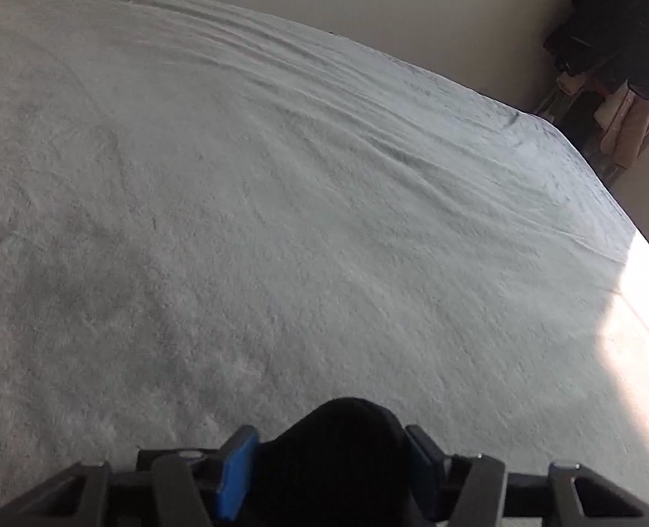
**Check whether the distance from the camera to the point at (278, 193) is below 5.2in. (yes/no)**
No.

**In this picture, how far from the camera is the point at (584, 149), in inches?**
That's 73.9in.

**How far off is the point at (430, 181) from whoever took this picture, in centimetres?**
Around 44.5cm.

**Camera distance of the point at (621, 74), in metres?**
It's 1.498m away.

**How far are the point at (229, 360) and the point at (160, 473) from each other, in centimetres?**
I get 10.5cm.

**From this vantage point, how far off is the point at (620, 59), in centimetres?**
I'd say 146.4cm.

